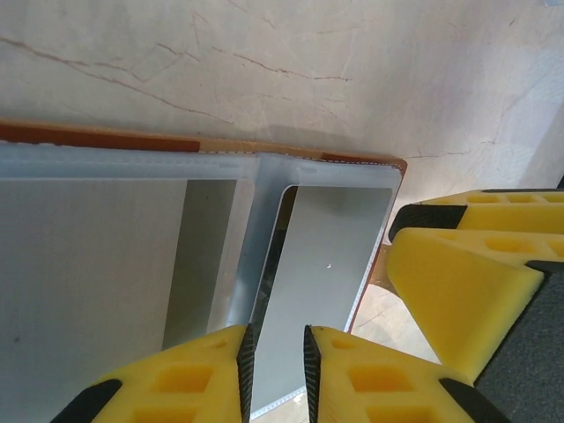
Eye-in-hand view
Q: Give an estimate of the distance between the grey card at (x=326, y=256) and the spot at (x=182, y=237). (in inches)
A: Straight line: 2.1 inches.
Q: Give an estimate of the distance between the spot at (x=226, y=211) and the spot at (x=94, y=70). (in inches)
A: Straight line: 1.5 inches.
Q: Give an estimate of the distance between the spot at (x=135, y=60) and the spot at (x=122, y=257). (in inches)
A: Straight line: 1.5 inches.
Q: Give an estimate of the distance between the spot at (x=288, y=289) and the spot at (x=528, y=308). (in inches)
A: Straight line: 2.4 inches.
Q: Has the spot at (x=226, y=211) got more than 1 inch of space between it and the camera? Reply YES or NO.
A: YES
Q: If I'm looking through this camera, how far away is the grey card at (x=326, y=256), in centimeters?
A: 11.2 centimeters, roughly.
